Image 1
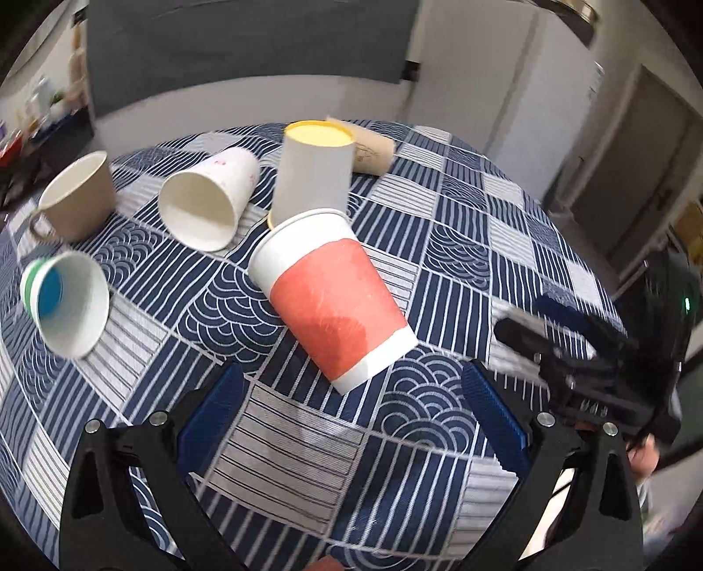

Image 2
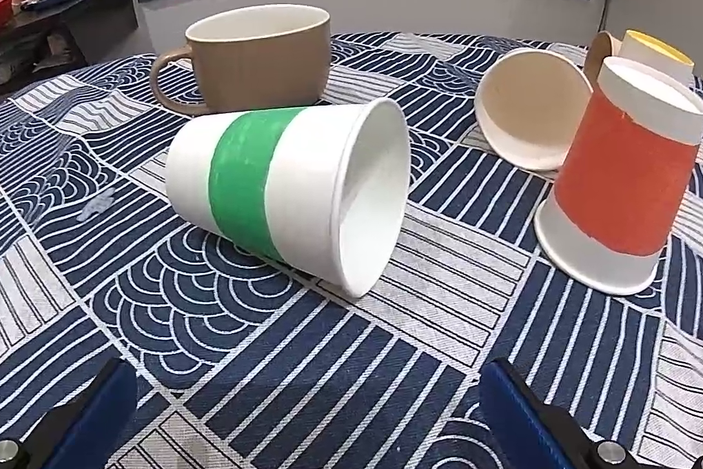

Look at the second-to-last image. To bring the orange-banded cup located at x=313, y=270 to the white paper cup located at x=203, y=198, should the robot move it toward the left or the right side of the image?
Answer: Left
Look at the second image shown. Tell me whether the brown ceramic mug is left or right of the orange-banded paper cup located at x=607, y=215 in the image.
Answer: Left
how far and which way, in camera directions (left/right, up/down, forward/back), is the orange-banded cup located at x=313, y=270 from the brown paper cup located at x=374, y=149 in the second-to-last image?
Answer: Left by 0.046 m, down by 0.151 m and back by 0.150 m
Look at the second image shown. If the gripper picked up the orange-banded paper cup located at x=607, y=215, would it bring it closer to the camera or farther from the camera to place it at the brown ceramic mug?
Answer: Farther
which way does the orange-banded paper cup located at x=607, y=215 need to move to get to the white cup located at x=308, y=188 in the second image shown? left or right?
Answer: Left
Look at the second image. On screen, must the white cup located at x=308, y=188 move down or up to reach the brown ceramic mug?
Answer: Up
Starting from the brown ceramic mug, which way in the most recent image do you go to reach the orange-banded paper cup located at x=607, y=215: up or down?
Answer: Down
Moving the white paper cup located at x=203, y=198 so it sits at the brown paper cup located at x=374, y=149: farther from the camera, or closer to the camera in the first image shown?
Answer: Farther
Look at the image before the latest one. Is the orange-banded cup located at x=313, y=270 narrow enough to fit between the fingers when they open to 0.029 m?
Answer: No
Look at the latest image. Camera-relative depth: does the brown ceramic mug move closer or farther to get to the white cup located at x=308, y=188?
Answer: Closer
